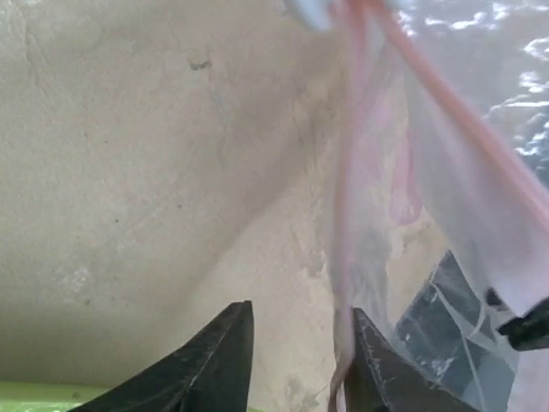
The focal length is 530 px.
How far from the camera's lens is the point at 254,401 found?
1.131ft

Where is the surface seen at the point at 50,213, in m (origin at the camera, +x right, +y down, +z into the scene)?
(-0.104, 0.004, 0.257)

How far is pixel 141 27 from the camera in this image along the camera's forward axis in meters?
0.271

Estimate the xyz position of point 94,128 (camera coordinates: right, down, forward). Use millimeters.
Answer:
(-86, -37, 264)

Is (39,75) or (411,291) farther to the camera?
(411,291)

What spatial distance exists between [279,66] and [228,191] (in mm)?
82

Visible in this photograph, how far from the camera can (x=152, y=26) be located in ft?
0.899

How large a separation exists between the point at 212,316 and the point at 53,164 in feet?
0.405

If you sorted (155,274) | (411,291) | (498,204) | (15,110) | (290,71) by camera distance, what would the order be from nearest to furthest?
(498,204) → (15,110) → (155,274) → (290,71) → (411,291)

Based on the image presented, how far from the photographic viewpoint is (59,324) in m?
0.266

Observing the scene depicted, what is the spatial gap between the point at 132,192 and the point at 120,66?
0.062 m

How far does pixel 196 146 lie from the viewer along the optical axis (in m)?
0.297

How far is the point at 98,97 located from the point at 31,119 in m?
0.032

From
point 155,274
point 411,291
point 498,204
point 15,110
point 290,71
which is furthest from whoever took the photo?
point 411,291

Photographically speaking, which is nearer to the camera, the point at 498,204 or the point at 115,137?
the point at 498,204

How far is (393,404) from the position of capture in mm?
82

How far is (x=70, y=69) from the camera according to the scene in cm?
25.5

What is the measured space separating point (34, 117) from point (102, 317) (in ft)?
0.337

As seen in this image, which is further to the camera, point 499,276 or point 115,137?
point 115,137

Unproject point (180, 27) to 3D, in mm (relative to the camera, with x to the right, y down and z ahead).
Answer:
(-48, -92, 282)

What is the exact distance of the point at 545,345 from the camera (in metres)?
0.099

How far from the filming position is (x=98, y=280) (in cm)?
27.4

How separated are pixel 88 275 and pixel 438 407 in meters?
0.225
